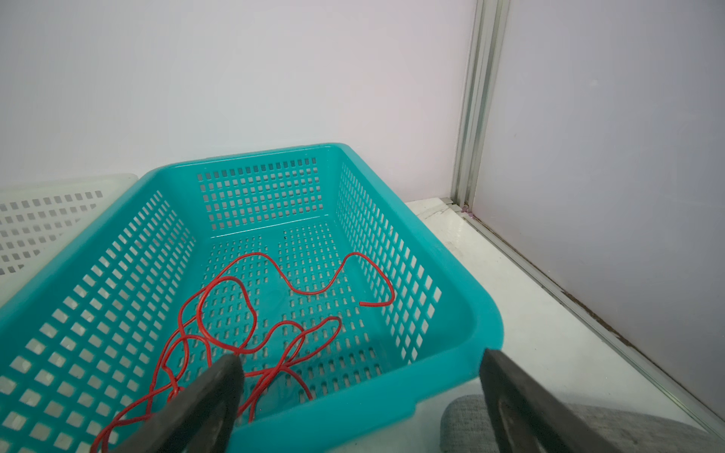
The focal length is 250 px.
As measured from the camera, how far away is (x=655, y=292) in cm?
24.8

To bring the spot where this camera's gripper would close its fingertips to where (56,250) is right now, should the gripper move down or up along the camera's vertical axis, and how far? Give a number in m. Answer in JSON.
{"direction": "up", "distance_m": 0.029}

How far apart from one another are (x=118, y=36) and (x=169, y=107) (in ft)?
0.249

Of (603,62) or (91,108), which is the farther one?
(91,108)

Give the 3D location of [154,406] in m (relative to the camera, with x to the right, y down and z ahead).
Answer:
(-0.153, 0.132, 0.190)

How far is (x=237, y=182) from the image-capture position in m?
0.365

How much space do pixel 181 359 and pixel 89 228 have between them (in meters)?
0.128

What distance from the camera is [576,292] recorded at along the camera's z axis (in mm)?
323

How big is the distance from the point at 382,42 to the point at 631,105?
28.4cm

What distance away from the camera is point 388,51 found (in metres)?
0.362

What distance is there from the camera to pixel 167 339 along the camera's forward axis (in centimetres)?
23.6

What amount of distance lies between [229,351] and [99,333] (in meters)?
0.090

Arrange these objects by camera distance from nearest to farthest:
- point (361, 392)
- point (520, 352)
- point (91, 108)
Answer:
1. point (361, 392)
2. point (520, 352)
3. point (91, 108)

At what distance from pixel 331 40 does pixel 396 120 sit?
14.2cm

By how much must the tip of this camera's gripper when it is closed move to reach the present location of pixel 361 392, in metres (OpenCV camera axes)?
(0.003, 0.014, 0.006)

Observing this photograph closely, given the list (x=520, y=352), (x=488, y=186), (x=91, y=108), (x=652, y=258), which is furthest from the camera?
(x=488, y=186)

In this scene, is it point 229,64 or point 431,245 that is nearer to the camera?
point 431,245

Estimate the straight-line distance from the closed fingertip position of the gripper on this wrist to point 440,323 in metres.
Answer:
0.082

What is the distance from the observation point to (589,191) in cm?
28.9

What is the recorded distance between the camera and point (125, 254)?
22.6cm

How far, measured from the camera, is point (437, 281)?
6.42 inches

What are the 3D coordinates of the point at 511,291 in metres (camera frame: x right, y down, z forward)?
(0.167, 0.074, 0.276)

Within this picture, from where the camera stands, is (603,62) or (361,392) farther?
(603,62)

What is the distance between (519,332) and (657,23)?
0.277m

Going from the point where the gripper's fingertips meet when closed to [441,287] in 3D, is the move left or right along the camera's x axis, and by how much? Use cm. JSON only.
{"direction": "right", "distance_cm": 5.3}

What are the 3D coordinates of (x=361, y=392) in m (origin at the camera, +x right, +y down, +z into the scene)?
(0.001, 0.064, 0.101)

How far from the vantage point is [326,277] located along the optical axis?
0.302 meters
